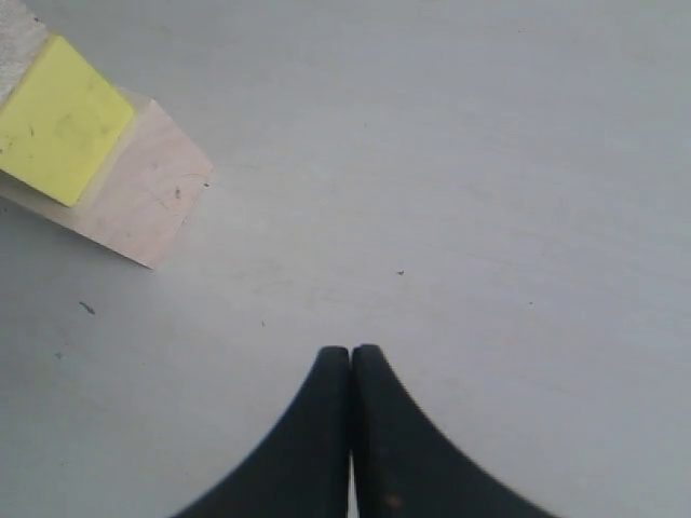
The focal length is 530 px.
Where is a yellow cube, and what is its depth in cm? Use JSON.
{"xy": [63, 118], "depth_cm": 24.3}
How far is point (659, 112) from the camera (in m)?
0.31
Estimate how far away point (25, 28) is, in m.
0.22
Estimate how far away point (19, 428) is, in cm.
32.2
